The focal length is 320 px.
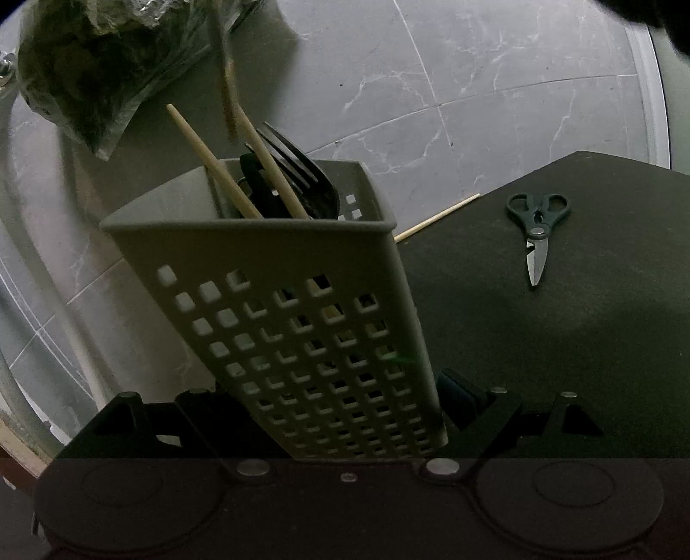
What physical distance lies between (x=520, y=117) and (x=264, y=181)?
0.731 metres

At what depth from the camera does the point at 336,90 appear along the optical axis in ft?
1.751

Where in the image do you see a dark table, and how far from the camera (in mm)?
(561, 345), 188 mm

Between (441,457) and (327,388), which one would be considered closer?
(441,457)

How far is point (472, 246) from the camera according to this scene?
33.0 centimetres

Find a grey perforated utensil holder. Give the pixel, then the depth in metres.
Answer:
(276, 310), 0.091 metres

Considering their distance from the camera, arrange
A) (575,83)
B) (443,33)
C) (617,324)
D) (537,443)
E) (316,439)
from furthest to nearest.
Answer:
(575,83), (443,33), (617,324), (316,439), (537,443)

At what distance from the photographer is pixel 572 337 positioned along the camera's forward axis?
0.187 metres

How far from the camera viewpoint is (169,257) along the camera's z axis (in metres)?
0.079

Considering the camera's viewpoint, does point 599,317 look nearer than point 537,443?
No

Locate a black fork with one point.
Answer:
(298, 168)

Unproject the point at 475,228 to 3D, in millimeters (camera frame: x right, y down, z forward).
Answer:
(148, -79, 357)

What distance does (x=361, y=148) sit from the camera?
1.967 ft

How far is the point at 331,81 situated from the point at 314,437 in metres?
0.617

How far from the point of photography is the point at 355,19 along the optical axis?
18.25 inches

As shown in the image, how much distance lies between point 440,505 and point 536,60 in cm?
89.3

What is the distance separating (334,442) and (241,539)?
90 mm

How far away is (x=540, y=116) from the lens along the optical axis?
604 millimetres

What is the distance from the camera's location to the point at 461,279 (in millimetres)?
290

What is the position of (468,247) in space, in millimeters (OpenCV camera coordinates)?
(127, -52, 331)
